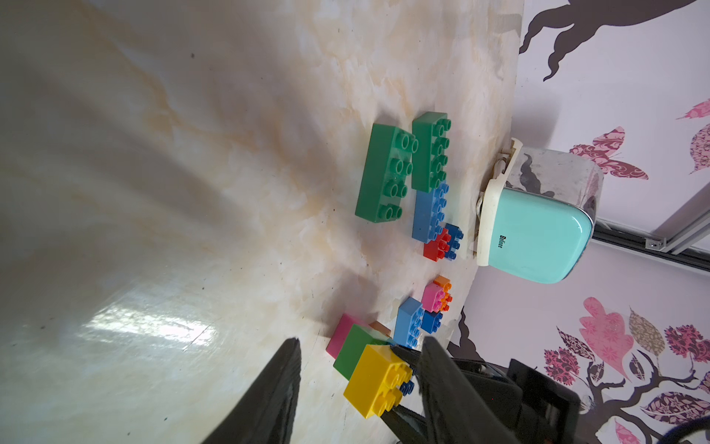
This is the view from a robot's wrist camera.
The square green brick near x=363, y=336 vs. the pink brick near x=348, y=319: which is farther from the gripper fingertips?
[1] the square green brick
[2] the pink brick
[2]
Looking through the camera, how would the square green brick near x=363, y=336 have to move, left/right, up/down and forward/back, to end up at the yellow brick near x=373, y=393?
Right: 5 millimetres, down: 17 millimetres and back: 32 millimetres.
